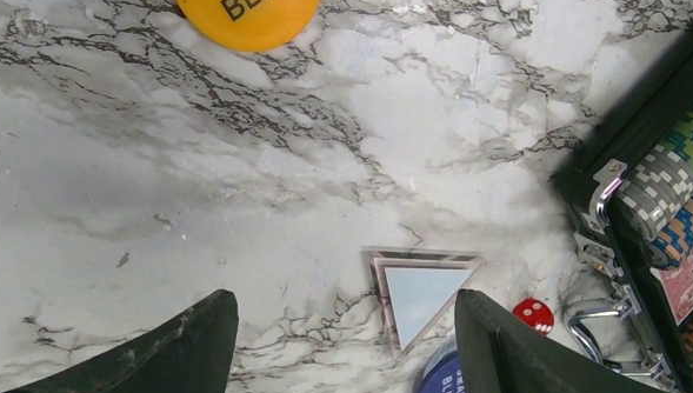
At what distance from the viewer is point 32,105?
153mm

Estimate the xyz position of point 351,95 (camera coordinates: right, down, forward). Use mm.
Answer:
(2, -38, 196)

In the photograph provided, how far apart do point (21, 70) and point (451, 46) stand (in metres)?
0.147

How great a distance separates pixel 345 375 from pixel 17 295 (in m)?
0.148

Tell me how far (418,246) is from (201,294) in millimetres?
101

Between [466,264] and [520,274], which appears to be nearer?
[466,264]

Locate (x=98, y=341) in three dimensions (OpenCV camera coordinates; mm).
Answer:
(-92, 54, 189)

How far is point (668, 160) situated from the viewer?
0.239m

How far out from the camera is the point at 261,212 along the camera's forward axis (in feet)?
0.650

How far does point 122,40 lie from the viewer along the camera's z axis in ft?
0.515

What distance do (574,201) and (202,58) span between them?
0.185 metres

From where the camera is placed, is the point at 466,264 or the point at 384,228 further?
the point at 466,264

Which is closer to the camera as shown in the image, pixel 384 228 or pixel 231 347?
pixel 231 347

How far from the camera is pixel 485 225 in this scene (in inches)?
10.06

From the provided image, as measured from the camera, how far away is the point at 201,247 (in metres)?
0.193

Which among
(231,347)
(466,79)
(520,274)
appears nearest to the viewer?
(231,347)

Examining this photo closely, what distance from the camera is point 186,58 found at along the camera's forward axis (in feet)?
0.546

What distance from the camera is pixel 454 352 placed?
10.89 inches

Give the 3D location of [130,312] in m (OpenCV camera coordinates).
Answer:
(-0.080, 0.043, 0.189)

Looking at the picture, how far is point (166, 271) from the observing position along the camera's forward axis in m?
0.190

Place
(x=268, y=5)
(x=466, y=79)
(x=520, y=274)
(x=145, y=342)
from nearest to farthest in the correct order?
(x=145, y=342), (x=268, y=5), (x=466, y=79), (x=520, y=274)

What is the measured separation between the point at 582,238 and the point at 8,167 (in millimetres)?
258

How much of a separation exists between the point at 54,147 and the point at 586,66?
0.227 meters
